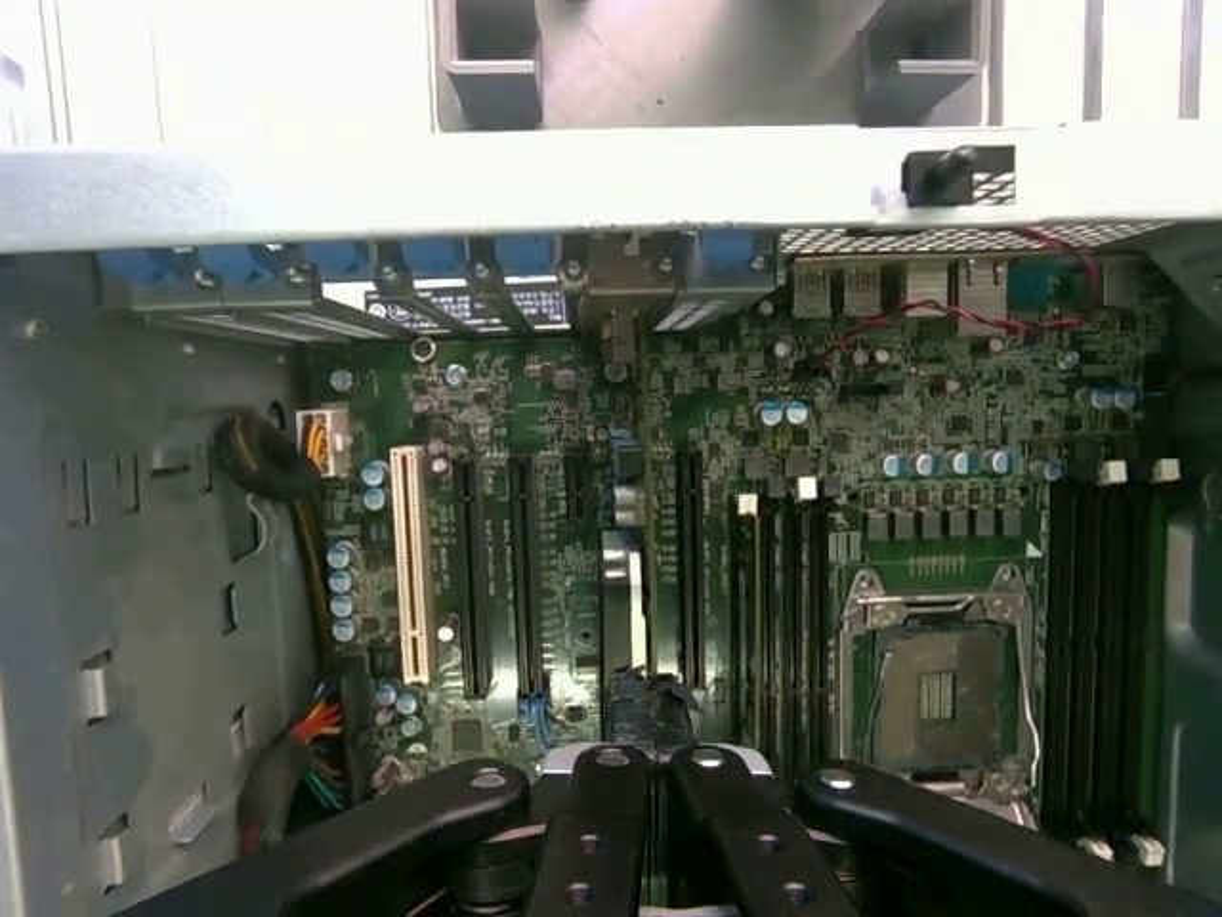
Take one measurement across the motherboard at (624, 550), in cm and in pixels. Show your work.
Actual span ≈ 31.1 cm
Edges: (328, 553), (1153, 546)
Apparent span = √((1153 − 328)² + (553 − 546)²) = 825 px
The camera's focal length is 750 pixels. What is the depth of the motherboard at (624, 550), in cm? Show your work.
Distance = focal length × actual span ÷ apparent span = 750 × 31.1 ÷ 825 = 28.3 cm
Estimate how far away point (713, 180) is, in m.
0.12
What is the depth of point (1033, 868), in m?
0.08
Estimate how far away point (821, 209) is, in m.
0.13
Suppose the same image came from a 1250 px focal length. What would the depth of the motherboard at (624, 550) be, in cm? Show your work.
Distance = focal length × actual span ÷ apparent span = 1250 × 31.1 ÷ 825 = 47.1 cm
